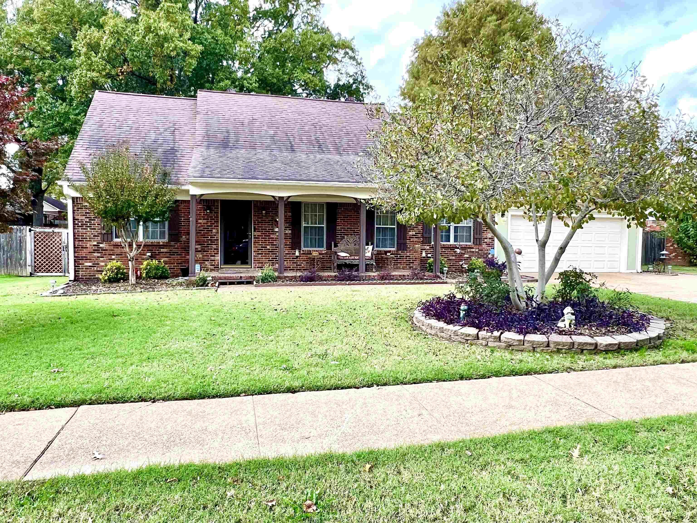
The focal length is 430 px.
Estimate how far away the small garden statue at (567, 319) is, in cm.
567.2
